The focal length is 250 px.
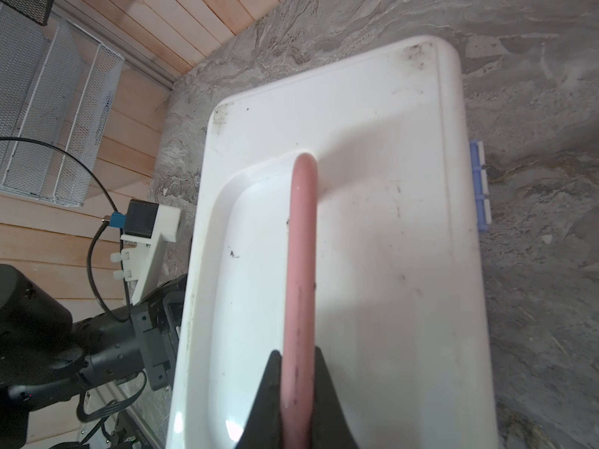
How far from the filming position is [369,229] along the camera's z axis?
0.096 meters

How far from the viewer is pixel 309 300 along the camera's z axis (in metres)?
0.066

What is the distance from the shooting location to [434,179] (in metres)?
0.092

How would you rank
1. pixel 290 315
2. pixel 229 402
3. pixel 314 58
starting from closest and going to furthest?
pixel 290 315 < pixel 229 402 < pixel 314 58

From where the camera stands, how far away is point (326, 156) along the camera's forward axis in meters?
0.112

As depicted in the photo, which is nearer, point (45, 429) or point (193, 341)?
point (193, 341)

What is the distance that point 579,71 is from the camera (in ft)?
0.613

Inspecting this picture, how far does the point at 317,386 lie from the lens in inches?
2.90

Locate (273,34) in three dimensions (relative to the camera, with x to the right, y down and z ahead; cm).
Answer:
(-4.7, -31.2, 43.1)

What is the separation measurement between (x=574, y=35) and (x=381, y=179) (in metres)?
0.224

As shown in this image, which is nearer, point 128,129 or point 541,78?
point 541,78

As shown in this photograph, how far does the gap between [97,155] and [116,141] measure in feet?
0.184

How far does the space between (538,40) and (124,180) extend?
805 mm

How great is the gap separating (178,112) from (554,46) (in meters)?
0.669

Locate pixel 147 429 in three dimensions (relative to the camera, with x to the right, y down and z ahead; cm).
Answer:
(-25.6, 32.3, 41.4)

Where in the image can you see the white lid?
(393, 272)

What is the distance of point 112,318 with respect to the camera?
210 millimetres

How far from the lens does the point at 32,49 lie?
1.486ft
